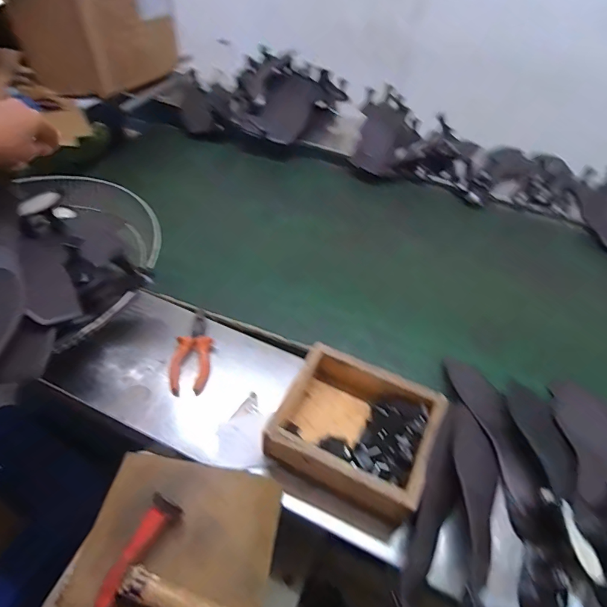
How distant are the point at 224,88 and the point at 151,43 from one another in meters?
0.21

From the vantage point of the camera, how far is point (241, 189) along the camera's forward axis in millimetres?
980

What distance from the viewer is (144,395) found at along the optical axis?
0.58 meters

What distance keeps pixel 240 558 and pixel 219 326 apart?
332 mm

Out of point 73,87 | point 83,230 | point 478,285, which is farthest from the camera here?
point 73,87

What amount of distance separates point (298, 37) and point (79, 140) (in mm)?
1317

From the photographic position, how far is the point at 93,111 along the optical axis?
109.7 cm

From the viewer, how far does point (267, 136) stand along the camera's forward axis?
1.02 m

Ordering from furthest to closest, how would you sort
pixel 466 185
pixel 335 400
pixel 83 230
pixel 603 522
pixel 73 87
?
pixel 73 87 > pixel 466 185 > pixel 83 230 > pixel 335 400 > pixel 603 522

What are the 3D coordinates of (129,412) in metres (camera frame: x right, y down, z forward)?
(-0.228, 0.142, 0.562)

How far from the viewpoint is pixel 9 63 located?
1.01m

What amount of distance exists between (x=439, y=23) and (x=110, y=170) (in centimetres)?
149.7

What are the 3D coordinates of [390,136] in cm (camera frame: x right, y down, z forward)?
(20.3, -38.8, 99.8)

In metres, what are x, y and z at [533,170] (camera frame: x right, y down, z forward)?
(0.504, -0.292, 0.937)

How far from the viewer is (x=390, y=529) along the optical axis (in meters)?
0.49

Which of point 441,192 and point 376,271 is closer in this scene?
point 376,271

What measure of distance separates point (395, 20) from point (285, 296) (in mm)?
1555

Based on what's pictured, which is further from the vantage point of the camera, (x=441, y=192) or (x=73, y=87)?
(x=73, y=87)

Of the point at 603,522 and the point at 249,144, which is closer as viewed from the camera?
the point at 603,522

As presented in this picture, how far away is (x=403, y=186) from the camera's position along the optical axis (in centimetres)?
97.1

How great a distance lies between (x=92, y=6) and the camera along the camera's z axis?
96.6cm

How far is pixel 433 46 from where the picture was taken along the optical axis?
71.16 inches

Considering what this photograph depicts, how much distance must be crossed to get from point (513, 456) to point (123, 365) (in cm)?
53.6
